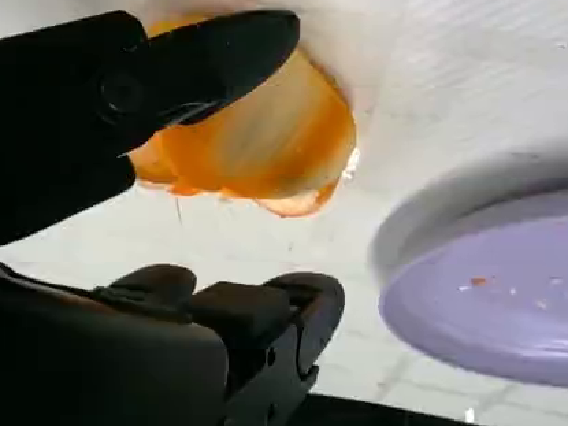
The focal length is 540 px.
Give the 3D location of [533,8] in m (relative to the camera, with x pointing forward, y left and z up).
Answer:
(0.171, -0.076, 0.062)

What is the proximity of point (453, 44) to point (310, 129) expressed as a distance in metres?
0.055

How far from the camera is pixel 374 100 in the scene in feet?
0.687

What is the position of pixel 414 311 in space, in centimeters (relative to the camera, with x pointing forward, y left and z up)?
(31.8, -7.5, -5.7)

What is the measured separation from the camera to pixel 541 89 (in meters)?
0.195

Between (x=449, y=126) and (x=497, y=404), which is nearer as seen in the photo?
(x=449, y=126)

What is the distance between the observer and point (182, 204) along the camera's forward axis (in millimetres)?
290

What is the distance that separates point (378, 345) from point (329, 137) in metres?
0.257

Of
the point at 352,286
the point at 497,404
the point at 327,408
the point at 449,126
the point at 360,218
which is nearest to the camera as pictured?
the point at 449,126

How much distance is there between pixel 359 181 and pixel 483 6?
96mm

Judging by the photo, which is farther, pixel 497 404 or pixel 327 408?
pixel 327 408

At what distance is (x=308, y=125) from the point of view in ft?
0.613

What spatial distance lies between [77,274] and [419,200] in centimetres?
26.2

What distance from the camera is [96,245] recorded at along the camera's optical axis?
0.346m

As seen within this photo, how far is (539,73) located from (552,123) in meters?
0.025

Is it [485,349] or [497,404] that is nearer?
[485,349]

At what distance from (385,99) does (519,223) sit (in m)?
0.070

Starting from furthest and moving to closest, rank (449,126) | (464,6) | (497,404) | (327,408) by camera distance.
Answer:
(327,408) > (497,404) > (449,126) > (464,6)

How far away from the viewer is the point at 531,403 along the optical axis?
46.9 centimetres

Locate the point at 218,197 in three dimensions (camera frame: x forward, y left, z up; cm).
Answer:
(28.0, 3.5, 0.8)

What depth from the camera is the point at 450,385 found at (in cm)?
46.2

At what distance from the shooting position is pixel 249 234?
0.303 meters

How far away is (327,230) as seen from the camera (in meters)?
0.287
